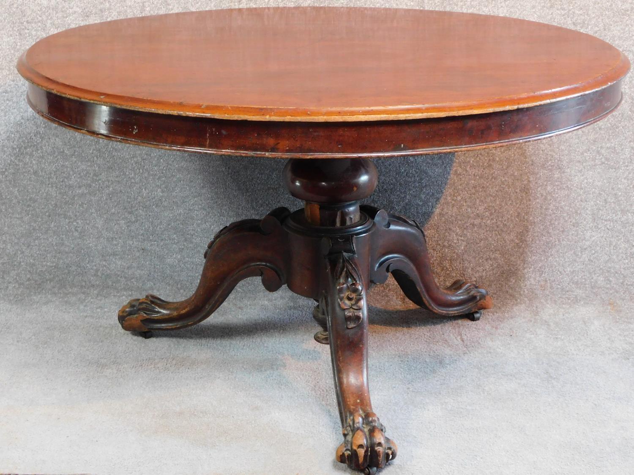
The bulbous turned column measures 0.6 feet across.
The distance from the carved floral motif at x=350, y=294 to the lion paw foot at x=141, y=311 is 2.0 feet.
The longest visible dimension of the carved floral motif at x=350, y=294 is 0.5 feet.
